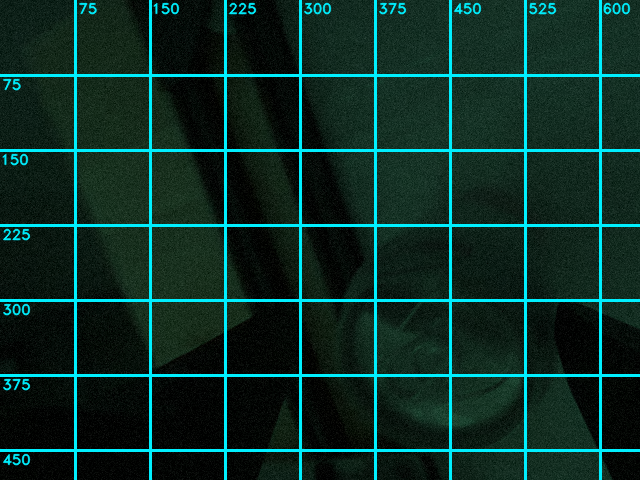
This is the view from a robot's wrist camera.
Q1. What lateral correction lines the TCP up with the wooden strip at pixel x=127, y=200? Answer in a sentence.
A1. The TCP must translate sideways to align with the wooden strip at pixel x=127, y=200, by 0.183 metres to the left.

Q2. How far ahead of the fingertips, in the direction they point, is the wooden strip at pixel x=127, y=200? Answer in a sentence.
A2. For the fingertips to be even with the wooden strip at pixel x=127, y=200, the arm must advance 0.185 metres.

